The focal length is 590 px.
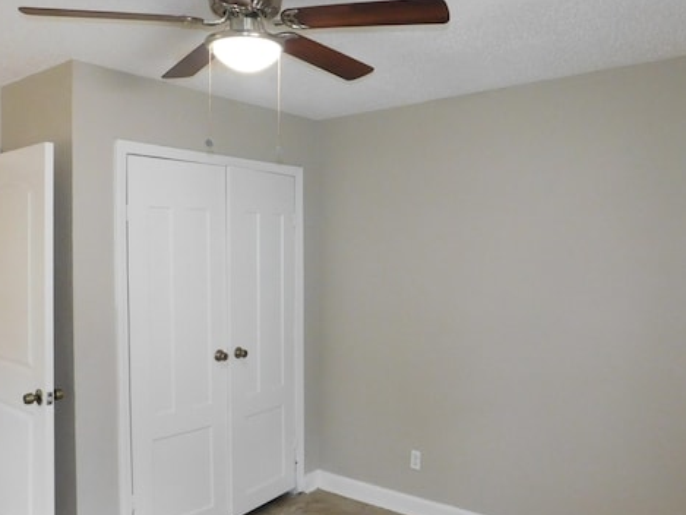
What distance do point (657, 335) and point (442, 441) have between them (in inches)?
53.4

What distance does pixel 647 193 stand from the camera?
284cm

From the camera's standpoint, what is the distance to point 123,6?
217 centimetres

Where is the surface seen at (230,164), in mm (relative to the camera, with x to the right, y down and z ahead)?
(-656, -541, 3466)

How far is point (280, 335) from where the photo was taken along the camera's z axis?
3800 millimetres

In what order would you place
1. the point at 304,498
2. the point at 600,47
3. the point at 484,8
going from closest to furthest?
the point at 484,8
the point at 600,47
the point at 304,498

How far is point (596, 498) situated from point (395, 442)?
3.96ft

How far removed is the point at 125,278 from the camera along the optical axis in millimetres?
2975

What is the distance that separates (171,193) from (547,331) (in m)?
2.13

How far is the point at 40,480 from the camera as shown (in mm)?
2690

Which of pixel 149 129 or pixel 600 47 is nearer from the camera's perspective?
pixel 600 47

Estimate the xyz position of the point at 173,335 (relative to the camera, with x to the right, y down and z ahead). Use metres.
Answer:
(-0.91, 0.42, 3.18)

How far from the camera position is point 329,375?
13.2 feet

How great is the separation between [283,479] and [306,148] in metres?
2.18

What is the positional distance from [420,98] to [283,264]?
134 cm

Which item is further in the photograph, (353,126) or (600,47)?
(353,126)

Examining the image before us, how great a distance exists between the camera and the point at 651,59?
2775mm

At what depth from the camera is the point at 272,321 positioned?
12.3 feet

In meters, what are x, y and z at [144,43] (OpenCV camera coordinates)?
(-0.84, -0.91, 2.54)

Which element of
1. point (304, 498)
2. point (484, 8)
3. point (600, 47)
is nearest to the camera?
point (484, 8)

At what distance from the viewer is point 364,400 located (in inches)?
152

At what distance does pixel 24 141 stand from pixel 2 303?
0.84m

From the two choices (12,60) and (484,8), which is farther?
(12,60)
